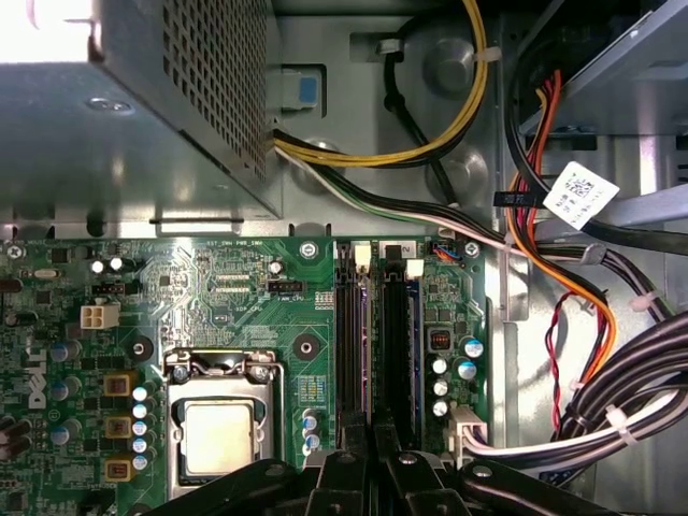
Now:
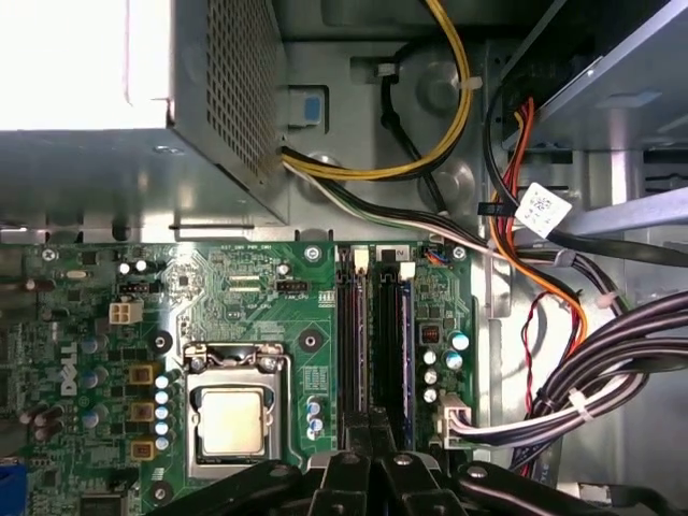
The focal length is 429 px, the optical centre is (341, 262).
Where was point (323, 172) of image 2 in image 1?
[319, 158]
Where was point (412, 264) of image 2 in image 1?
[419, 262]
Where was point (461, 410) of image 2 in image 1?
[476, 425]
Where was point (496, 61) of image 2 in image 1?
[511, 37]
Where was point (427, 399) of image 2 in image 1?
[436, 412]
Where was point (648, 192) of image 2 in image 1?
[682, 182]
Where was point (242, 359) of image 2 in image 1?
[230, 368]
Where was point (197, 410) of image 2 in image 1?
[179, 424]
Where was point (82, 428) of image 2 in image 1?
[51, 445]
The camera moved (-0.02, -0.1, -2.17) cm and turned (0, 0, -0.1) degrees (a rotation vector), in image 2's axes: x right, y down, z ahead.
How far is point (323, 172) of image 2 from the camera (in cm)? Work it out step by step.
Match in image 1: (319, 158)
Lens distortion: small
Without the rotation = (319, 158) rotated by (0, 0, 0.1) degrees = (319, 158)
Shift in y = 158 − 172 = -14 px
Pixels from centre = 158 − 262 = -104 px
Depth = (focal length × move down − pixels from centre × move ahead) ÷ shift = (429 × (-0.1) − (-104) × (-2.17)) ÷ (-14) = (-42.9 − 225.68) ÷ (-14) = -268.58 ÷ (-14) = 19.2 cm
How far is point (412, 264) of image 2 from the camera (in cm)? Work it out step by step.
Match in image 1: (419, 262)
Lens distortion: small
Without the rotation = (419, 262) rotated by (0, 0, 0.1) degrees = (419, 262)
Shift in x = 419 − 412 = 7 px, too small to triangulate
Estimated depth ≈ 19.3 cm
